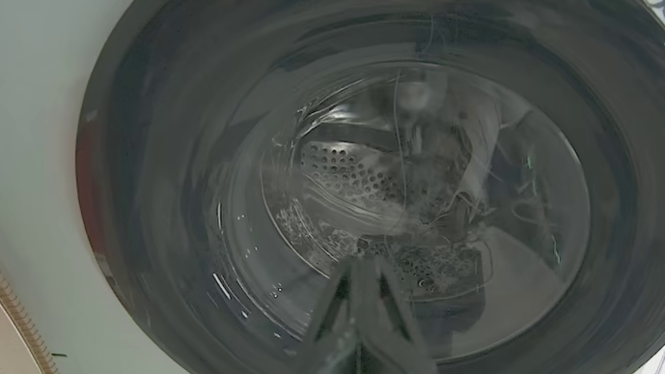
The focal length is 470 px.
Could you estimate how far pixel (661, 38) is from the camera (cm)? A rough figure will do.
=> 26 centimetres
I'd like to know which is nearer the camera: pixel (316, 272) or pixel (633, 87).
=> Pixel (633, 87)
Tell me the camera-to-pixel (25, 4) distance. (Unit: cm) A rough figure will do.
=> 33 centimetres
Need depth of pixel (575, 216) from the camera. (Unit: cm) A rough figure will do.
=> 35 centimetres
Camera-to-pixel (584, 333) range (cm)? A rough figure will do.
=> 38 centimetres
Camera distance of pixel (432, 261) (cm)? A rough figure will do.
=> 44 centimetres
